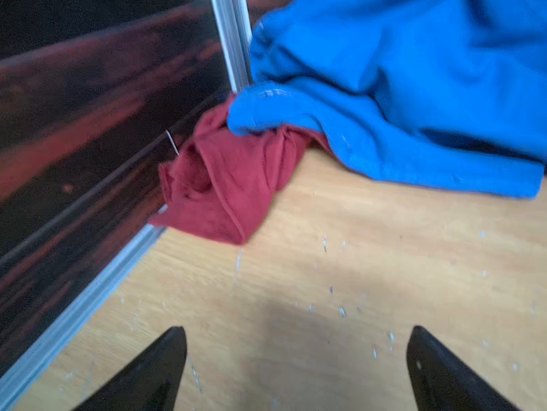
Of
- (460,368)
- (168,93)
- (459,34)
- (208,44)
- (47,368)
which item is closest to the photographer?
(460,368)

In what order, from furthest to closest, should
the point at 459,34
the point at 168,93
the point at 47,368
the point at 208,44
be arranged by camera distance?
the point at 208,44 > the point at 168,93 > the point at 459,34 > the point at 47,368

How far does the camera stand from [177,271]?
0.23m

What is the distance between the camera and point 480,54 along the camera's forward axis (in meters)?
0.21

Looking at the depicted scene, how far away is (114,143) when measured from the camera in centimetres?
25.7

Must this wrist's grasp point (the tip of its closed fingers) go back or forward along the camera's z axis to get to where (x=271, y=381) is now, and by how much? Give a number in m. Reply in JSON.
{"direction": "forward", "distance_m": 0.063}

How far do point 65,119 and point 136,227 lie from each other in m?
0.12

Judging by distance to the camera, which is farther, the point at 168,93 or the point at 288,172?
the point at 168,93

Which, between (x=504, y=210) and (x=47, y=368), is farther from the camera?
(x=504, y=210)

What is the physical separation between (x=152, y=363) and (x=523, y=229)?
30.4cm

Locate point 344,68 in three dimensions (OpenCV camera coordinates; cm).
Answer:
(7.9, -14.2, 25.0)

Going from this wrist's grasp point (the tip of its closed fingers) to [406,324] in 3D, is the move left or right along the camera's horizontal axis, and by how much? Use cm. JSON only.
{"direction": "right", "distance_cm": 9.6}

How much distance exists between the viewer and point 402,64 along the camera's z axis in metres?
0.22

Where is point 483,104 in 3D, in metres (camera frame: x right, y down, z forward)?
(0.205, -0.092, 0.212)

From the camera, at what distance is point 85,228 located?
0.807 ft

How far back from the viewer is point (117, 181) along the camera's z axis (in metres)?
0.27

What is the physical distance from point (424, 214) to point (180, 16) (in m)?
0.37

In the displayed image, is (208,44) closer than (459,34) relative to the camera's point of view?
No

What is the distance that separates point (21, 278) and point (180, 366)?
0.21 metres

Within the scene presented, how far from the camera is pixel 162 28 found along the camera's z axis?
0.929ft

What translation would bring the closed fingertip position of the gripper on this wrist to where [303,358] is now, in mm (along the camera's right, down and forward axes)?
(17, 51, 69)

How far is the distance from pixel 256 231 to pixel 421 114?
205 mm

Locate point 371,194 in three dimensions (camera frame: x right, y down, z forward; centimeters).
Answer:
(11.3, -1.2, 25.7)

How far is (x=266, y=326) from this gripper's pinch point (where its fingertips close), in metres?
0.10

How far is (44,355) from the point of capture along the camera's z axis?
0.666 ft

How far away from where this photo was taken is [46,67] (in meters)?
0.20

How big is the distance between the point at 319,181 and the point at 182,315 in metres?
0.20
